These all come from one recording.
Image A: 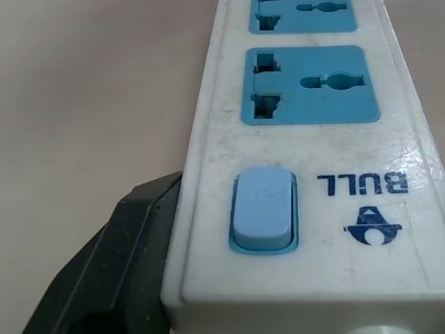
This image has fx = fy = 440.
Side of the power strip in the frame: right.
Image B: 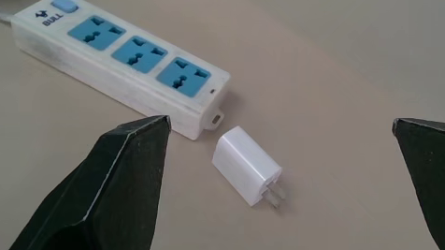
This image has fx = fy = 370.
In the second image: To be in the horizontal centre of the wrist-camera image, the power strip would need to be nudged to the right.
